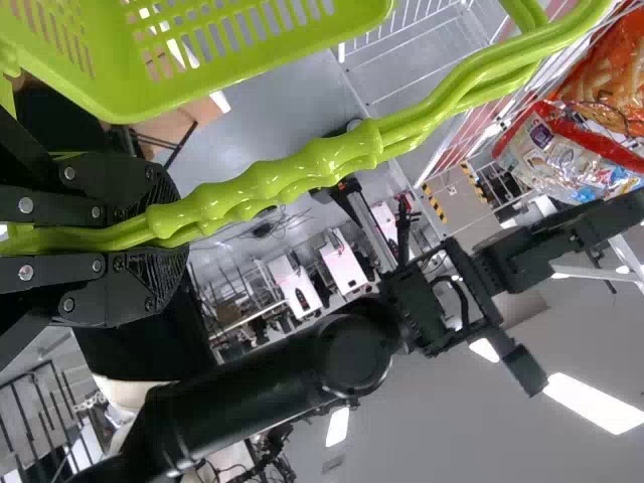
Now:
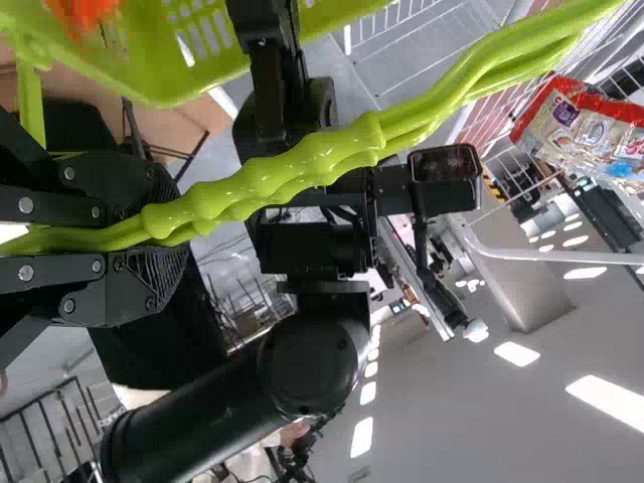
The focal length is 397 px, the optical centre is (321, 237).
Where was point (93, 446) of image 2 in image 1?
[67, 430]
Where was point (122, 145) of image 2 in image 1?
[108, 133]
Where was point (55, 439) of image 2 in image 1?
[28, 423]
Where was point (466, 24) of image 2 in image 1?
[457, 39]
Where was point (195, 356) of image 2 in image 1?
[178, 347]
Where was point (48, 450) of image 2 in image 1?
[20, 434]
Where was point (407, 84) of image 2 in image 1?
[398, 94]
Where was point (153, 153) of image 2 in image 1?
[139, 142]
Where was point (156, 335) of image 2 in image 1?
[139, 326]
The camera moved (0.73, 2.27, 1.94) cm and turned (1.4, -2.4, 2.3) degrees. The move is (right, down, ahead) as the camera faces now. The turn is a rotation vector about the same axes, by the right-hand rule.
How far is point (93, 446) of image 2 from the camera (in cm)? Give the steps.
Same point in image 1: (67, 430)
Lens distortion: small
Corrected for the turn = (67, 430) rotated by (-1.4, 2.4, -2.3) degrees = (95, 447)
Shift in x = 95 - 93 = 2 px, too small to triangulate
Depth by eye ≈ 569.0 cm
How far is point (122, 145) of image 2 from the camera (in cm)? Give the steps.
Same point in image 1: (108, 133)
Lens distortion: small
Corrected for the turn = (108, 133) rotated by (-1.4, 2.4, -2.3) degrees = (126, 153)
Shift in y = 153 - 145 = 8 px, too small to triangulate
Depth by eye ≈ 139.9 cm
